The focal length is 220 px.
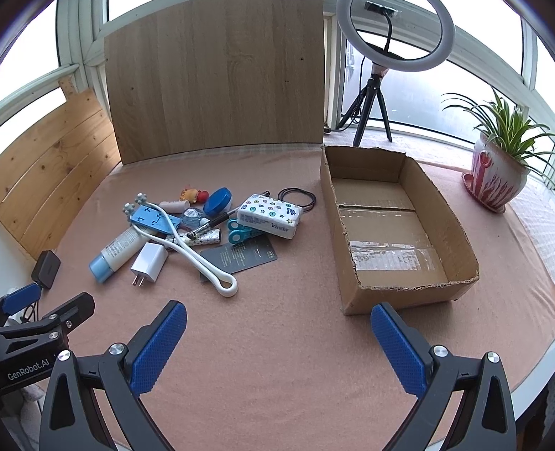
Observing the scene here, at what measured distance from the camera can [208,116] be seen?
45.4cm

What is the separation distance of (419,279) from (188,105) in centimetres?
56.1

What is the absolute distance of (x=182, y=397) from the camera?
0.501 ft

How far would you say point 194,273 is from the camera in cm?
25.8

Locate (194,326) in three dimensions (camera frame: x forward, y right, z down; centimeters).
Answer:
(21.0, -9.1, 10.9)

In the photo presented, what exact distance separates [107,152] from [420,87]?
97.2 centimetres

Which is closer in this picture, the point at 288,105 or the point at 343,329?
the point at 343,329

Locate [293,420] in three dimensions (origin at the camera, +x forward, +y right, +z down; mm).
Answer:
(140, 14, 175)

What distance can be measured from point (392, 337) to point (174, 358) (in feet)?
0.690

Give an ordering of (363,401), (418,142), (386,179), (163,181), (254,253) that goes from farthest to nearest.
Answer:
(418,142) → (163,181) → (386,179) → (254,253) → (363,401)

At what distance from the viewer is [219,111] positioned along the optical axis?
449 mm

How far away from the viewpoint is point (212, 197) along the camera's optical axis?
0.331 meters

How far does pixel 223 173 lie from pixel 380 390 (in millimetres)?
420

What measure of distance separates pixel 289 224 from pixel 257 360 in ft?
0.517

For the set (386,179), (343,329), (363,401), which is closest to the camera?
(363,401)

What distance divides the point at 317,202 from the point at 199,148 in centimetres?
33.7

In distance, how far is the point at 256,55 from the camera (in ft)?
1.220

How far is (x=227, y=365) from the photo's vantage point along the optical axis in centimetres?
18.0

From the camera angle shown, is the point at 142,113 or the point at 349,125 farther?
the point at 349,125

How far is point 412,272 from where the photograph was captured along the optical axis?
237 mm

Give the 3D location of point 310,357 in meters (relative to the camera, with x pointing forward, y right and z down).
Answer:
(0.185, 0.033, 0.128)

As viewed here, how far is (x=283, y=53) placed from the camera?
370mm

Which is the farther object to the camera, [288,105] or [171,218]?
[288,105]
